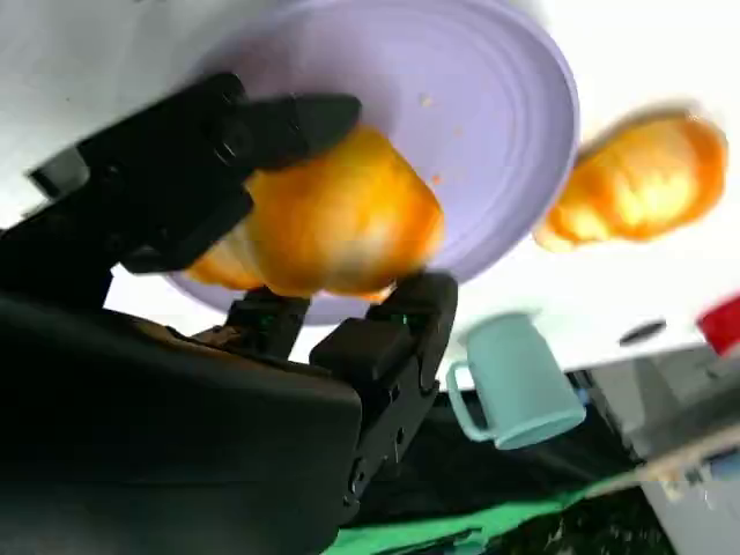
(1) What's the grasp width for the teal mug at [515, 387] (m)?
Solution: approx. 0.096 meters
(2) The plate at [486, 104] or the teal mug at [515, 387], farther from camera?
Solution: the teal mug
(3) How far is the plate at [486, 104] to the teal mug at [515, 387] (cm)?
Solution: approx. 24.2 centimeters
